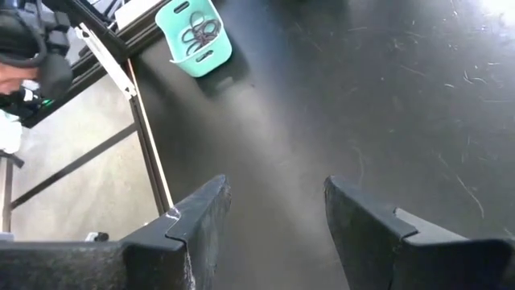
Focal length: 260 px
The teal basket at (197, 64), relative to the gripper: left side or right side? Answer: left
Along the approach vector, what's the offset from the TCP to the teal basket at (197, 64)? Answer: 34.6 centimetres
